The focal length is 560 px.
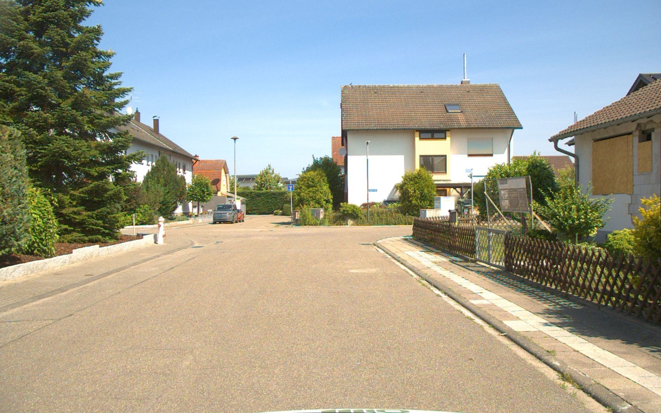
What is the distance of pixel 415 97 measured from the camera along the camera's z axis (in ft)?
151

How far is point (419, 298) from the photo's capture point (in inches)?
347

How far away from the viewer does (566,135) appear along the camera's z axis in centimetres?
1746

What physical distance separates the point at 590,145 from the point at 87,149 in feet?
52.4

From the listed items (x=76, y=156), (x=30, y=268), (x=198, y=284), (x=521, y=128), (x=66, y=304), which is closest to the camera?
(x=66, y=304)

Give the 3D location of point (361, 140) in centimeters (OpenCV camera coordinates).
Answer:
(199, -459, 4295)

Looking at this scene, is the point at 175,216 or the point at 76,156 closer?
the point at 76,156

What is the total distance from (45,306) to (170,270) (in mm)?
4405

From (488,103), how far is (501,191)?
30.7 meters

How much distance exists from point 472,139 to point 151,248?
30.3 metres

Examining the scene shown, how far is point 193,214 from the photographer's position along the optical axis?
60609 millimetres

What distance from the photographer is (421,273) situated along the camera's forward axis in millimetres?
12093

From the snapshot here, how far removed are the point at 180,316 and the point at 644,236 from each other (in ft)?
19.6

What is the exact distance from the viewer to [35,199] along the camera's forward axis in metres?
13.5

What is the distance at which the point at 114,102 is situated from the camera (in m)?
18.9

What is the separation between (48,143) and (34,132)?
1.93 feet

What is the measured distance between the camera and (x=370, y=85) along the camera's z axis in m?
47.9

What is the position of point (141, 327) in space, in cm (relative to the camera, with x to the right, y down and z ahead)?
(-232, 141, 663)

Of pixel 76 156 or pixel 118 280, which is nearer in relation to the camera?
pixel 118 280

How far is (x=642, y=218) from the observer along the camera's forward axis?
704 centimetres

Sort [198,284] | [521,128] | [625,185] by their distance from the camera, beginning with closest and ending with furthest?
[198,284], [625,185], [521,128]

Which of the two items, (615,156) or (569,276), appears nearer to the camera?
(569,276)

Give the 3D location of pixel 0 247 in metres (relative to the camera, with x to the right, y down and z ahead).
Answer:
(-7.85, 0.99, 13.00)
